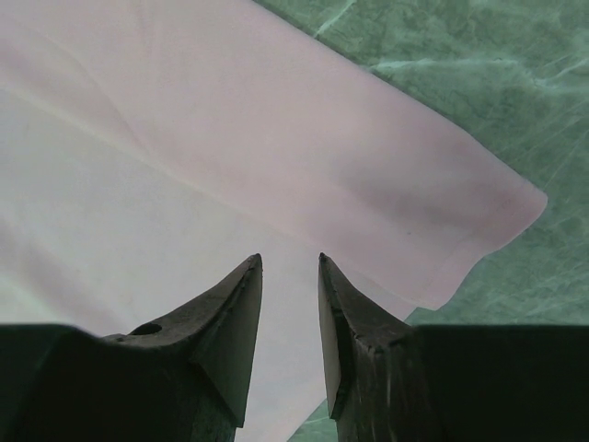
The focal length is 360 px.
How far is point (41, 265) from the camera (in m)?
0.259
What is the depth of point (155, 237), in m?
0.240
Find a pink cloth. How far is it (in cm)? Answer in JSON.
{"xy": [209, 91], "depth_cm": 19.1}
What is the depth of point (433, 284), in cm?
24.5
